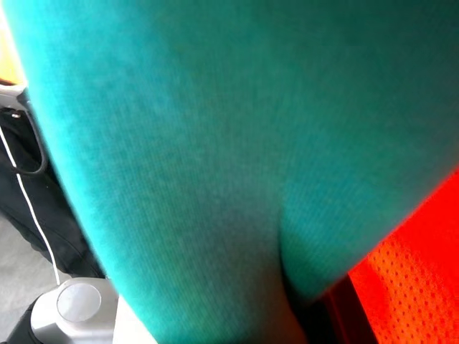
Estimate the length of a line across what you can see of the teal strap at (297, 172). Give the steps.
True span ~ 7.8 cm
Opposite edges: (56, 172), (450, 172)
Span in pixels = 450 - 56 = 394 px
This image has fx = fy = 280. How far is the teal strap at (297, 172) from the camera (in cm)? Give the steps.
Distance from the camera = focal length * true span / span in pixels = 280 * 7.8 / 394 = 5.5 cm
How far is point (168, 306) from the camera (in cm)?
5.5
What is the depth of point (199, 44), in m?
0.047
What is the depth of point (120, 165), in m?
0.050
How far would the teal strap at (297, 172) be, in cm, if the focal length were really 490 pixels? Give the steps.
Distance from the camera = focal length * true span / span in pixels = 490 * 7.8 / 394 = 9.7 cm
